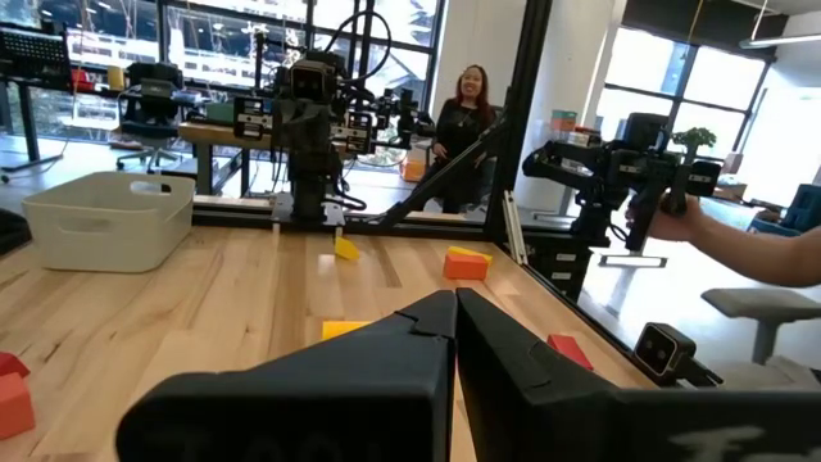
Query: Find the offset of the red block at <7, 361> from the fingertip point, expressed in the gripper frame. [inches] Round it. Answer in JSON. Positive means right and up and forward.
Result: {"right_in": -12, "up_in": -5, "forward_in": 6}
